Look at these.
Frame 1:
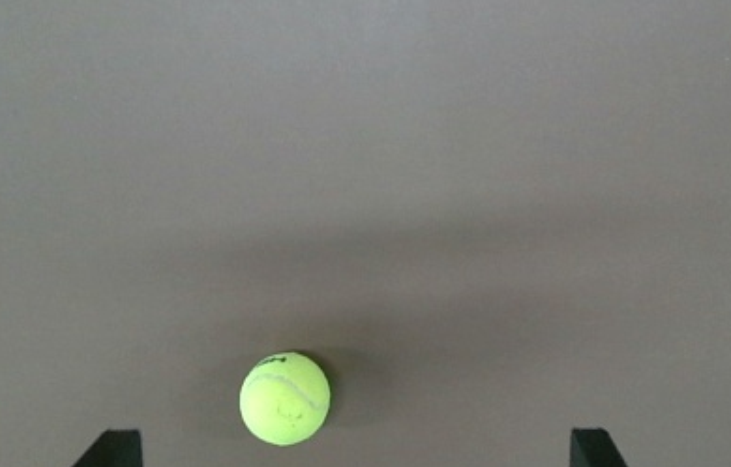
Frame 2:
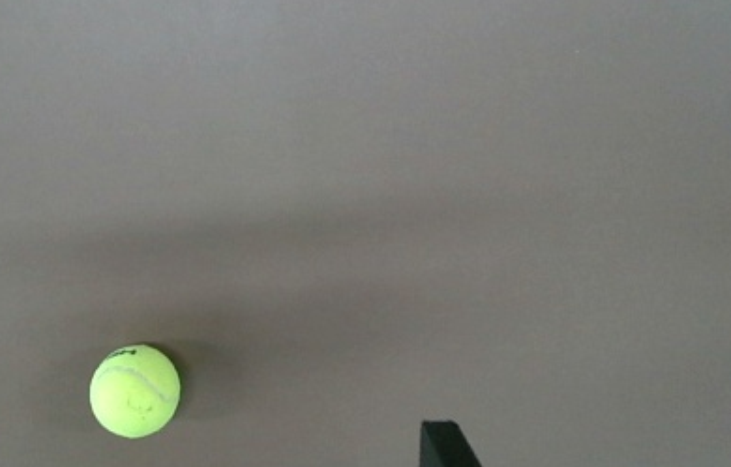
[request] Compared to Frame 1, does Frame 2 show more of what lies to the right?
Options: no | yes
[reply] yes
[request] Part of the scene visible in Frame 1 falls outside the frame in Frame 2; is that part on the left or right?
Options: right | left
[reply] left
